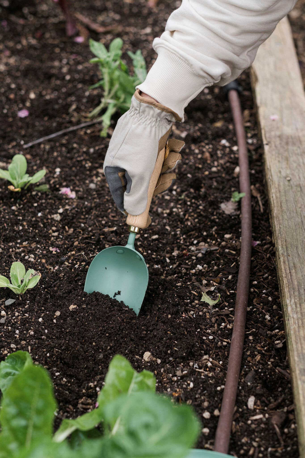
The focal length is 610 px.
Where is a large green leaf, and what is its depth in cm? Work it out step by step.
Pixel: (110, 393)
Edge pixels: (55, 440), (147, 371)
Size in the image = √((147 - 55)² + (440 - 371)²) = 115 px
True size ≈ 12.8 cm
Depth = focal length × true size / size in the image = 610 × 12.8 / 115 = 67.9 cm
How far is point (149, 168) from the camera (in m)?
0.849
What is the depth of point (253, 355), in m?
0.864
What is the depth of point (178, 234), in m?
1.070
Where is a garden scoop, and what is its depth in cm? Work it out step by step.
Pixel: (126, 259)
Edge pixels: (110, 297), (174, 140)
Size in the image = √((174 - 110)² + (297 - 140)²) = 170 px
True size ≈ 26.0 cm
Depth = focal length × true size / size in the image = 610 × 26.0 / 170 = 93.3 cm
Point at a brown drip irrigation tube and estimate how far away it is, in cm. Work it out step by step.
Pixel: (241, 281)
Edge pixels: (225, 452), (236, 83)
Size in the image = √((236 - 225)² + (452 - 83)²) = 369 px
True size ≈ 54.7 cm
Depth = focal length × true size / size in the image = 610 × 54.7 / 369 = 90.4 cm
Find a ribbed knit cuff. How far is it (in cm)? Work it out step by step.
Pixel: (172, 82)
Edge pixels: (155, 62), (189, 101)
Size in the image = √((189 - 155)² + (101 - 62)²) = 52 px
True size ≈ 6.9 cm
Depth = focal length × true size / size in the image = 610 × 6.9 / 52 = 80.9 cm
